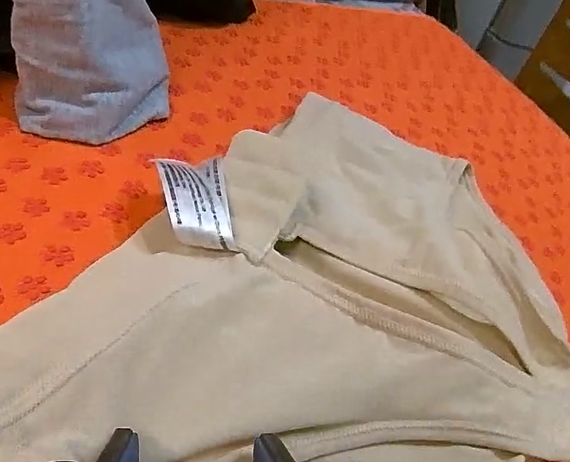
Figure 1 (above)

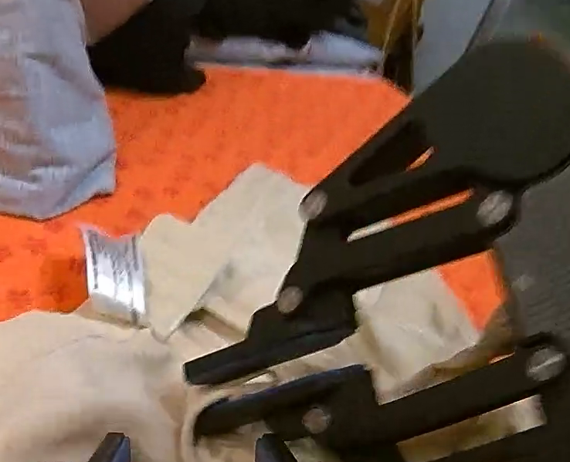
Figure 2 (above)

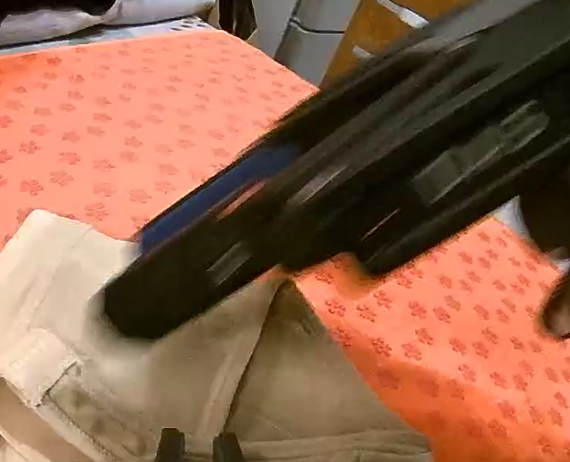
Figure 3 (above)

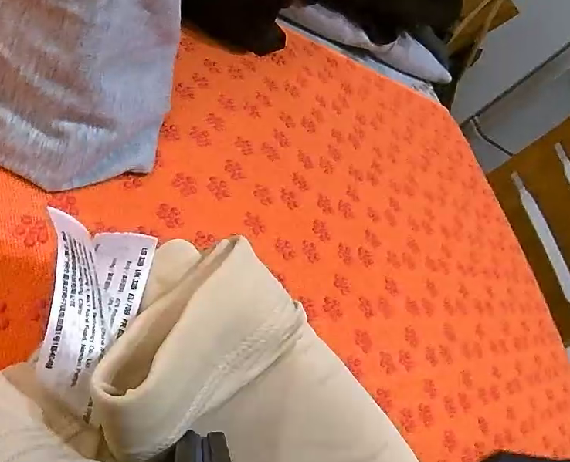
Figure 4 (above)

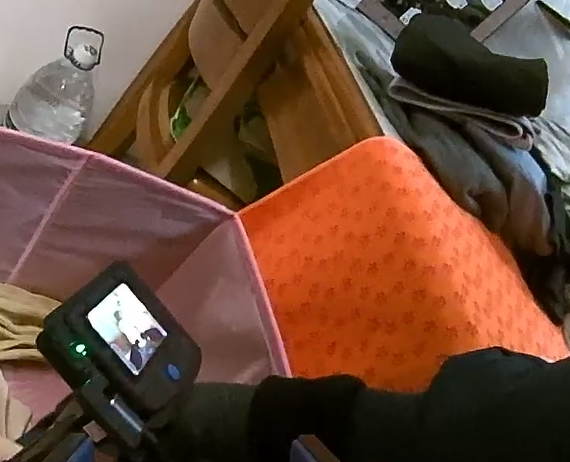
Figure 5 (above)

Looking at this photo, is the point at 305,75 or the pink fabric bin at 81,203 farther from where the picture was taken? The point at 305,75
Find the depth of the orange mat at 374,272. 45.8 cm
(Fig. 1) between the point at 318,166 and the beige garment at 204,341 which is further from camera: The point at 318,166
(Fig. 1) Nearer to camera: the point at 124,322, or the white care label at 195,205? The point at 124,322
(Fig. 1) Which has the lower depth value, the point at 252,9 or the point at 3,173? The point at 3,173
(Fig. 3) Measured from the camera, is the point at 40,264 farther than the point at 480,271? No
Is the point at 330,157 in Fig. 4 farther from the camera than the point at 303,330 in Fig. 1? Yes
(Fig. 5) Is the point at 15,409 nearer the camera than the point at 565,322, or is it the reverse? The point at 15,409
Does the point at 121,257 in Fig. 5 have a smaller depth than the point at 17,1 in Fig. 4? No
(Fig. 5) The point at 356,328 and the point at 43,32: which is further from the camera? The point at 43,32
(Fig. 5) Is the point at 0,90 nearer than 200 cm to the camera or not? Yes
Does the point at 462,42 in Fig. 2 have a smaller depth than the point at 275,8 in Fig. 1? No
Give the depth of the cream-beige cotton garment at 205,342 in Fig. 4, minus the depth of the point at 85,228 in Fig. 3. -7.6 cm
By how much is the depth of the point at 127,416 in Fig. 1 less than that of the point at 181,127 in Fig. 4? 10.2 cm
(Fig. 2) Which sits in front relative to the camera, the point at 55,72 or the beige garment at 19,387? The beige garment at 19,387
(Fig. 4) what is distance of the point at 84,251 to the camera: 15.6 cm
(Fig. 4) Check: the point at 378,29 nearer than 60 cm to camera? Yes
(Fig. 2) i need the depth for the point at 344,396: 15.0 cm
